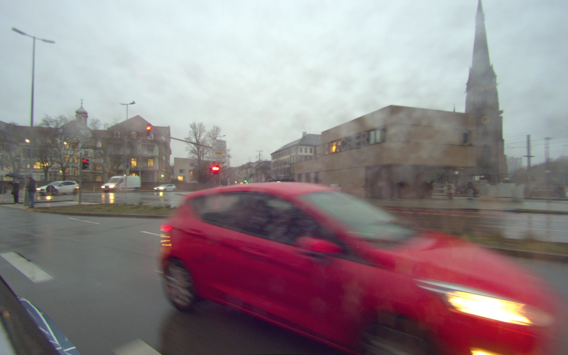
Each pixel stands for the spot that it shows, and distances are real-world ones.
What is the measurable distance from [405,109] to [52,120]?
84.2 m

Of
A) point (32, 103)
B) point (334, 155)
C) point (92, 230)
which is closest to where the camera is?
point (92, 230)

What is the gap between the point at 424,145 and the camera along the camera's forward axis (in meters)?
24.7

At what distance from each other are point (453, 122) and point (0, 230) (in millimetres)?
29629

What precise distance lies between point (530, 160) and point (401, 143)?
20954 millimetres

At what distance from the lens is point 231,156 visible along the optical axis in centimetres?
3254

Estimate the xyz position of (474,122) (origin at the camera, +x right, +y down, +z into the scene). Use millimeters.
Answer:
(17442, -4743, 26388)

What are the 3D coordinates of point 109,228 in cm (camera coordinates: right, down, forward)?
(-555, 164, 960)

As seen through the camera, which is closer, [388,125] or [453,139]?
[388,125]

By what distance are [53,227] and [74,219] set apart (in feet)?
6.76

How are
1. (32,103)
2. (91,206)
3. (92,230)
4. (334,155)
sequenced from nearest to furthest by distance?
(92,230)
(91,206)
(32,103)
(334,155)

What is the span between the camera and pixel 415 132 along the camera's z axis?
24.4 meters

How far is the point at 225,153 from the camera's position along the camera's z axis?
32700 millimetres

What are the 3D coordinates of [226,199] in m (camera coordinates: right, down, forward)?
(-0.60, 0.25, 3.29)

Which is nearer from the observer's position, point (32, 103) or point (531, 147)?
point (32, 103)

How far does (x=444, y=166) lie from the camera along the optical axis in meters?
25.9

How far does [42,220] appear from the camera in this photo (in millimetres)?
11604

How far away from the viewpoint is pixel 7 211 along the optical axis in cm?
1536

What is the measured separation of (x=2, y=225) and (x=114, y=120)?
253 feet

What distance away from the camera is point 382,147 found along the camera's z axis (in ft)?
80.8

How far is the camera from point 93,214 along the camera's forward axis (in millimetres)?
12814

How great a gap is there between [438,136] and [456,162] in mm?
2887

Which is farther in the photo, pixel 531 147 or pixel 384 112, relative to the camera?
pixel 531 147
